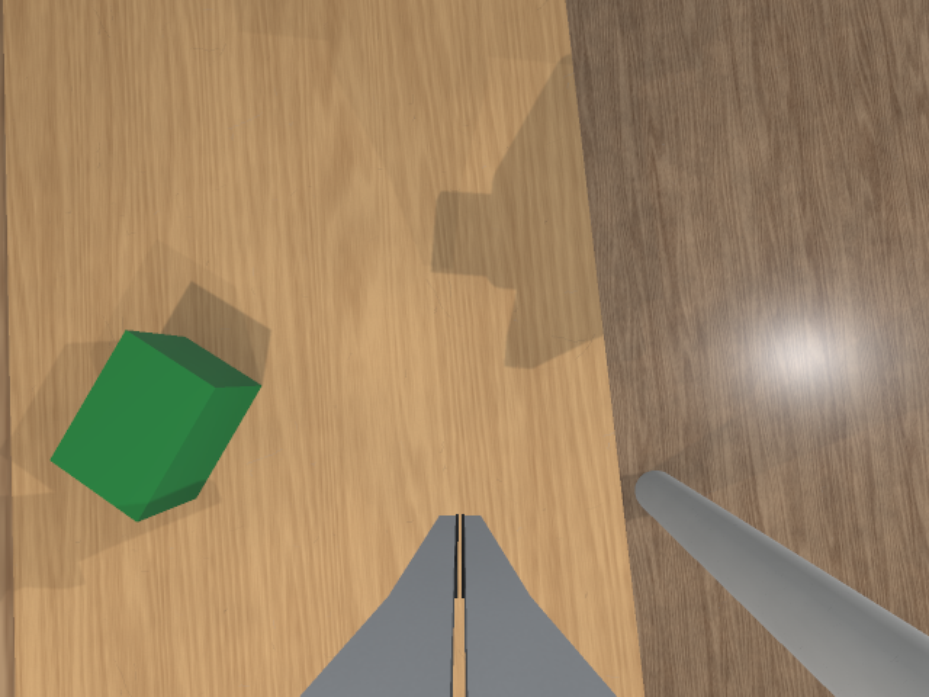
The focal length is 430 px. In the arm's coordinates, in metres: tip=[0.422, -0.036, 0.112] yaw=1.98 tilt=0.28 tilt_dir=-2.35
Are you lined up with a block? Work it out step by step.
Block: at (154, 423)
Where the gripper would land: (476, 474)
Offset right in the picture ≈ -0.118 m
Offset up in the picture ≈ 0.022 m
Picture right, in the arm's axes = (cos(yaw), sin(yaw)) = (cos(1.98), sin(1.98)) = (-0.398, 0.917)
Picture up, in the arm's axes = (-sin(yaw), cos(yaw)) = (-0.917, -0.398)
Move = offset right × picture right + offset up × picture up = -0.118 × (-0.398, 0.917) + 0.022 × (-0.917, -0.398) = (0.027, -0.117) m
Target = tip + move = (0.422, -0.036) + (0.027, -0.117) = (0.449, -0.153) m
Distance to move = √(0.027² + (-0.117)²) = 0.120 m
Lined up (within 0.02 m)? 0.120 ≥ 0.02, so no
